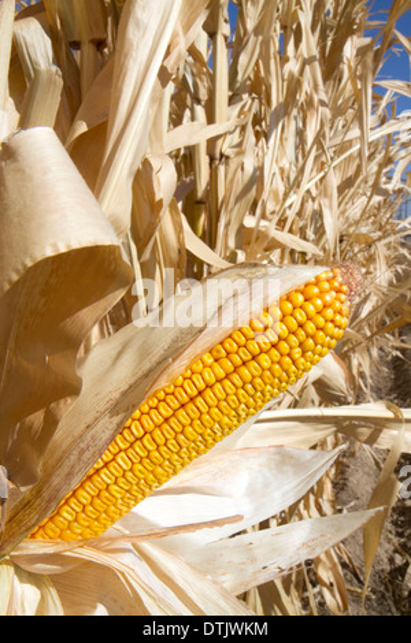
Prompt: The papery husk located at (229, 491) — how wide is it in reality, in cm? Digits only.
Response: 4.2

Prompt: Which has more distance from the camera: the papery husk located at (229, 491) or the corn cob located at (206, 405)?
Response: papery husk

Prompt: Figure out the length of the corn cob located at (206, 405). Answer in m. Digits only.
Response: 0.168

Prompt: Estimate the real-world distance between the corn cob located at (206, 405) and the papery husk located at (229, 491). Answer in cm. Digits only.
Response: 7.5

